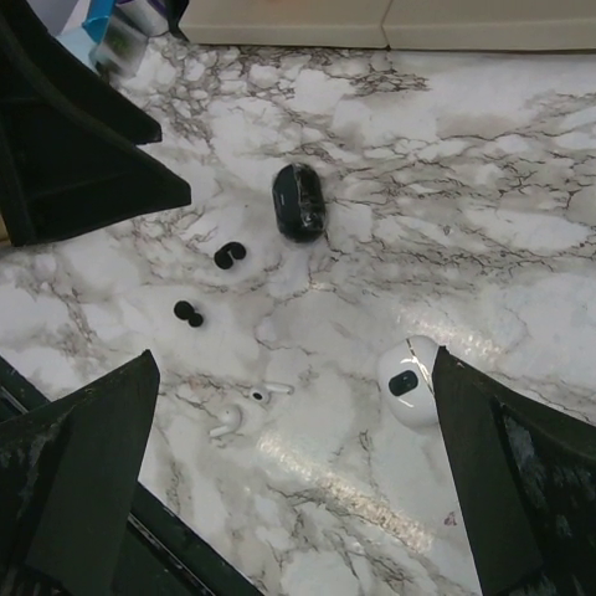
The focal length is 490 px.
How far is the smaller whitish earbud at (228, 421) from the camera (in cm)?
38.0
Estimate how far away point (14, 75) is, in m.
0.18
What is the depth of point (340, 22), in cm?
39.0
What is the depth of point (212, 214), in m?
0.43
